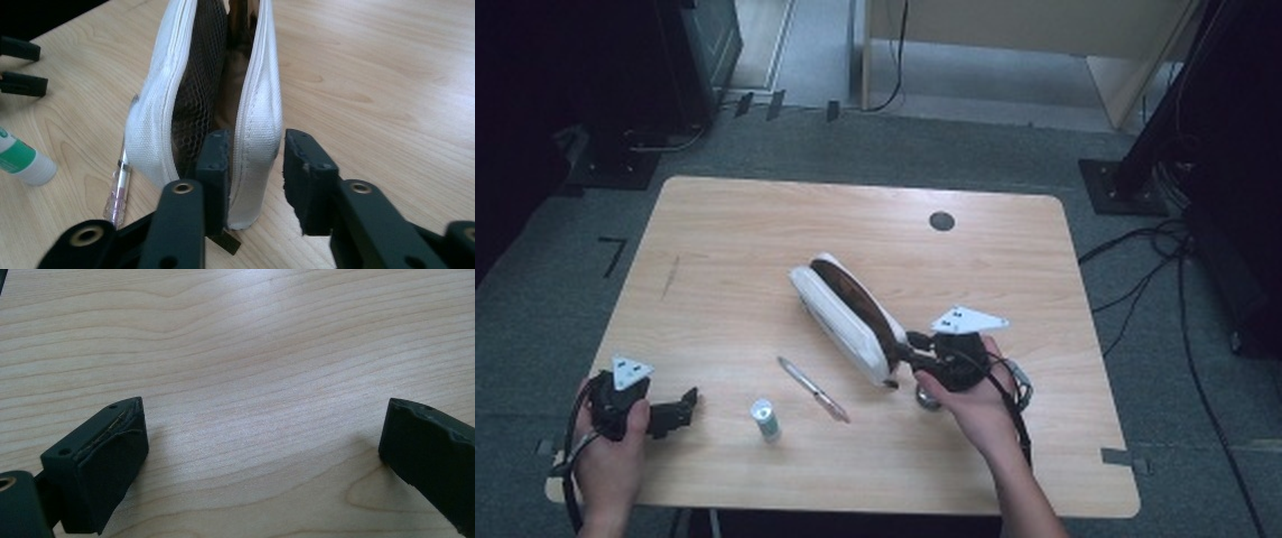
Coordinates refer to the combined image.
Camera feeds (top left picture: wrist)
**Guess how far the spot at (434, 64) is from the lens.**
~23.8 centimeters.

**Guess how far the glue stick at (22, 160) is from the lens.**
~19.6 centimeters.

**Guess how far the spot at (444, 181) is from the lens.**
~17.1 centimeters.

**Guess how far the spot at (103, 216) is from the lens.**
~19.2 centimeters.

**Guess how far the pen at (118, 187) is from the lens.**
~20.2 centimeters.

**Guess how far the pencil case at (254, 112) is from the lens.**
~9.0 centimeters.

